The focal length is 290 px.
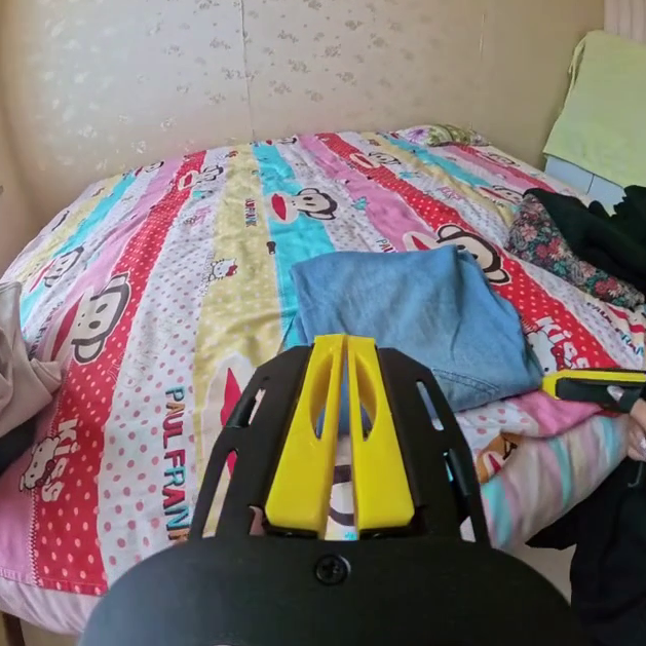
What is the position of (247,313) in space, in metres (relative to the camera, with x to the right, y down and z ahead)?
(-0.120, -0.015, 0.451)

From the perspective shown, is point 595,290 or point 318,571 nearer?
point 318,571

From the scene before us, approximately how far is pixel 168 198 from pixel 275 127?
2.920 feet

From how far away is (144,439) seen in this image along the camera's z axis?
0.300 m

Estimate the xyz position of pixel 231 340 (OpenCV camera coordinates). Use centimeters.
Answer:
(-13.2, 2.4, 40.7)

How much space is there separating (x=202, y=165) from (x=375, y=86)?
3.481 ft

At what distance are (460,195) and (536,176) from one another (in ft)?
2.353

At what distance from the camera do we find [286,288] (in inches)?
19.96

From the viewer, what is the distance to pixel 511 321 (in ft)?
1.221

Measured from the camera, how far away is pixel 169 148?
1.378 meters

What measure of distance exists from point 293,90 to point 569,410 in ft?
5.884

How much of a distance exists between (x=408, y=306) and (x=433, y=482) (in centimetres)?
36.5

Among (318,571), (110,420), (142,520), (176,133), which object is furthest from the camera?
(176,133)

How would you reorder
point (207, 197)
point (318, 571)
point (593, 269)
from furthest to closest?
point (207, 197), point (593, 269), point (318, 571)

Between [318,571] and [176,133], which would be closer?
[318,571]

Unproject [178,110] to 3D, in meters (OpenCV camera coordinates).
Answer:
(-0.804, -1.168, 1.246)

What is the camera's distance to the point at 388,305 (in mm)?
420

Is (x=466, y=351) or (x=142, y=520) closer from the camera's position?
(x=142, y=520)

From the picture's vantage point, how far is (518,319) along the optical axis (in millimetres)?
377

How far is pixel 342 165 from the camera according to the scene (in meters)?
1.096

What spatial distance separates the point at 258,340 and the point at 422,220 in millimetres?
535

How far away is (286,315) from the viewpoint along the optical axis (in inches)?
17.56

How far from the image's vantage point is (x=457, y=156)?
1.219 m
